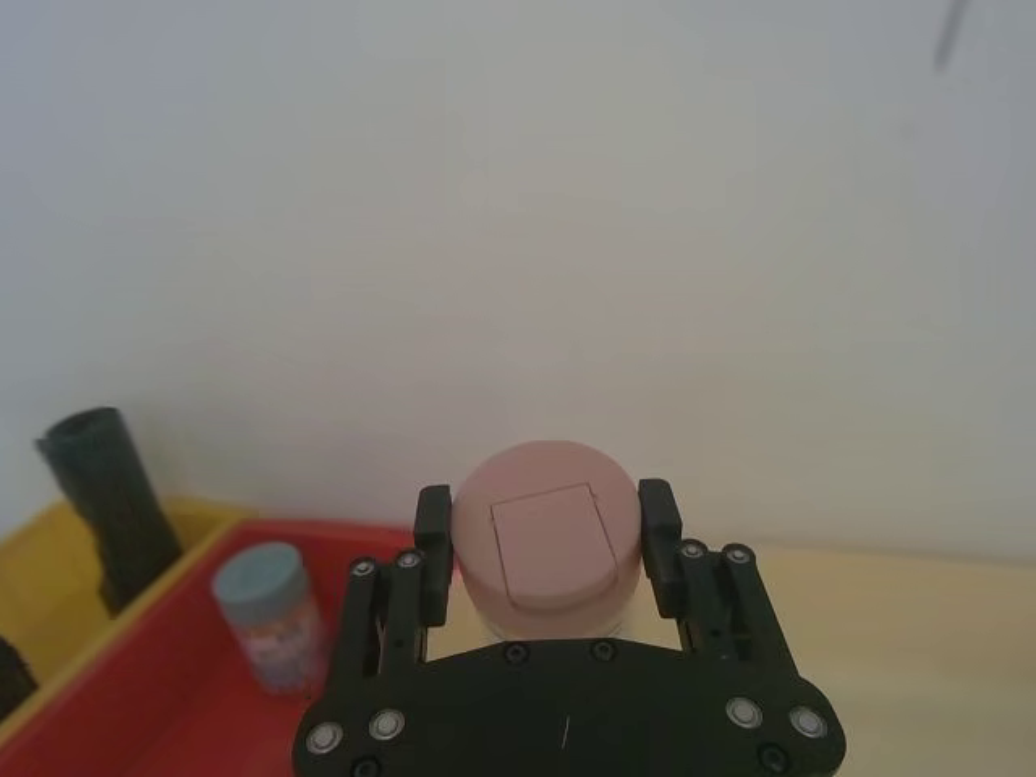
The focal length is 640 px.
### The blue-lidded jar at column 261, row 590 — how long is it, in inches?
3.6

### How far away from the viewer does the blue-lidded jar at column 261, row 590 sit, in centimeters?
35.3

